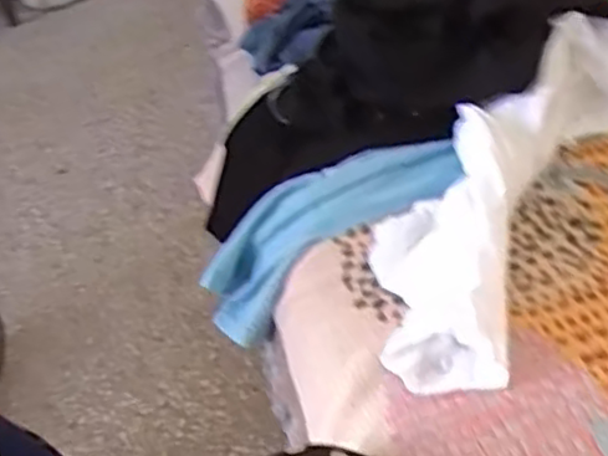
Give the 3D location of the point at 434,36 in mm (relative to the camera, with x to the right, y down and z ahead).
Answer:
(127, -188, 790)

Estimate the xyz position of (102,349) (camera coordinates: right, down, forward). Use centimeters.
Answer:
(-31.3, 19.0, 122.6)

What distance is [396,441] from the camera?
575 mm

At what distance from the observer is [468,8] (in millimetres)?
781

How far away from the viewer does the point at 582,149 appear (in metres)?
0.798

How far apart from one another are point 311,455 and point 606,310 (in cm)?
26.6

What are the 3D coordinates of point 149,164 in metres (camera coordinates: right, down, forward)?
(-0.337, -0.139, 1.720)

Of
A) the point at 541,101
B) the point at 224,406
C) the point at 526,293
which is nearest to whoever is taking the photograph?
the point at 526,293

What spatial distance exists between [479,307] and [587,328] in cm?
9.3

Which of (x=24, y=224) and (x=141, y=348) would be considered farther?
(x=24, y=224)

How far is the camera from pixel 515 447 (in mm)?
540

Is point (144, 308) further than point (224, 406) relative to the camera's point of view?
Yes

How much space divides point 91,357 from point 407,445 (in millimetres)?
774

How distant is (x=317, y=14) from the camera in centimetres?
98.2

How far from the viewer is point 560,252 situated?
2.308 ft

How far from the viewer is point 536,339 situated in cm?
61.5

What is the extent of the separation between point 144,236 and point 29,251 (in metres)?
0.217

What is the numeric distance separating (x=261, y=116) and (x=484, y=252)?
37.7 cm

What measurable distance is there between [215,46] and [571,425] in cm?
77.6

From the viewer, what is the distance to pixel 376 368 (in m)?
0.620

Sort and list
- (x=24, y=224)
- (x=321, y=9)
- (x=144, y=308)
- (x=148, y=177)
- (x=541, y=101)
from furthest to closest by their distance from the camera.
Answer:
(x=148, y=177), (x=24, y=224), (x=144, y=308), (x=321, y=9), (x=541, y=101)

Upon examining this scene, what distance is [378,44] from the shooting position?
80.6cm
